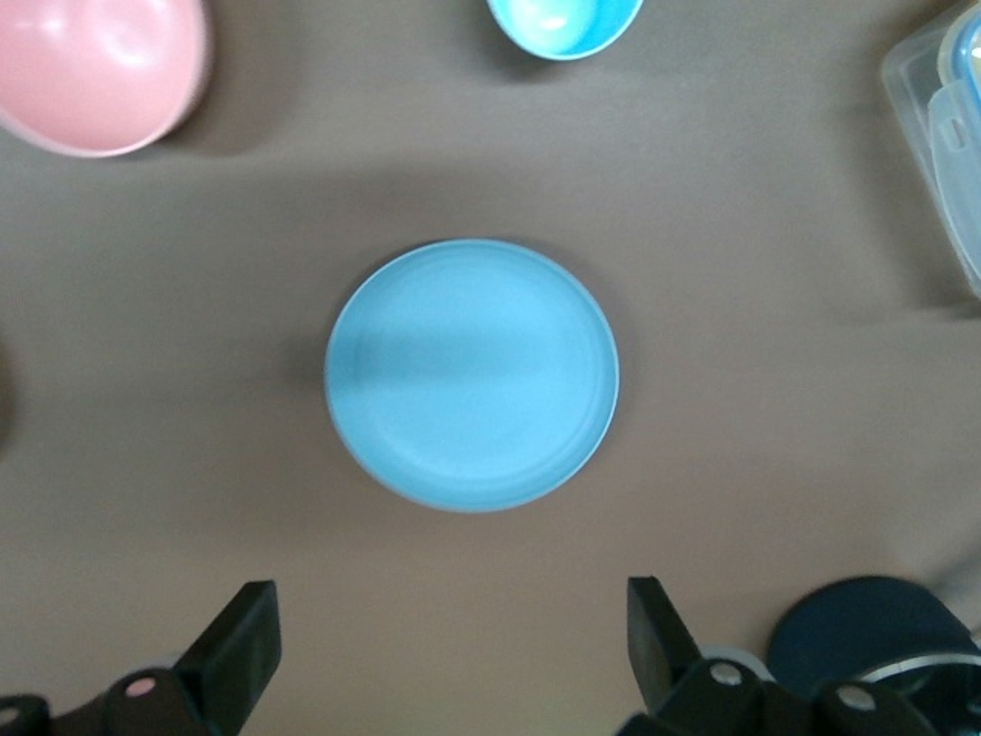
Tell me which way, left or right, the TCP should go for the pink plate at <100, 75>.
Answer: left
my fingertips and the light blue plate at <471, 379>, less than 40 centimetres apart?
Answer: yes
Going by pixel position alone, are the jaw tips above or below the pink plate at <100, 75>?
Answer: below
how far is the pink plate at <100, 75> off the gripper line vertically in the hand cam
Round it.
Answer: 21 centimetres up
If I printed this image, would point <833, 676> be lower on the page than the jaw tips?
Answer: yes
